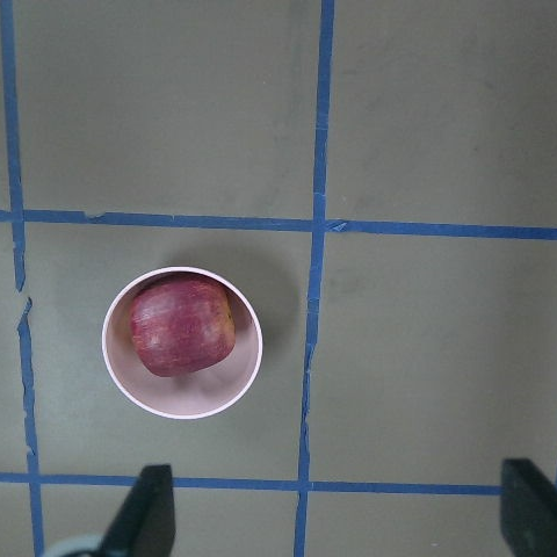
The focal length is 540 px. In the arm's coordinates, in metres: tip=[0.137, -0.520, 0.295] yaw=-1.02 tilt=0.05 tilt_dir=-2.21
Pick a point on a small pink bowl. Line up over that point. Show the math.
Small pink bowl: at (202, 393)
Spot straight below the gripper: (303, 296)
Gap right in the picture ≈ -0.084 m
Gap up in the picture ≈ -0.073 m
Picture right, in the arm's axes = (cos(yaw), sin(yaw)) = (cos(-1.02), sin(-1.02)) = (0.523, -0.852)
Picture up, in the arm's axes = (-sin(yaw), cos(yaw)) = (0.852, 0.523)
Move = gap right × picture right + gap up × picture up = -0.084 × (0.523, -0.852) + (-0.073) × (0.852, 0.523) = (-0.106, 0.033) m
New position = tip + move = (0.137, -0.520) + (-0.106, 0.033) = (0.031, -0.487) m
Distance to move = √((-0.106)² + 0.033²) = 0.111 m
Lined up before moving (within 0.02 m)? 0.111 ≥ 0.02, so no
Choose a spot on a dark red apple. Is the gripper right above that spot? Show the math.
Dark red apple: at (181, 316)
Spot straight below the gripper: (303, 296)
Gap right in the picture ≈ -0.089 m
Gap up in the picture ≈ 0.000 m
Picture right, in the arm's axes = (cos(yaw), sin(yaw)) = (cos(-1.02), sin(-1.02)) = (0.523, -0.852)
Picture up, in the arm's axes = (-sin(yaw), cos(yaw)) = (0.852, 0.523)
Move = gap right × picture right + gap up × picture up = -0.089 × (0.523, -0.852) + 0.000 × (0.852, 0.523) = (-0.047, 0.076) m
New position = tip + move = (0.137, -0.520) + (-0.047, 0.076) = (0.090, -0.444) m
Distance to move = √((-0.047)² + 0.076²) = 0.089 m
Lined up (within 0.02 m)? 0.089 ≥ 0.02, so no
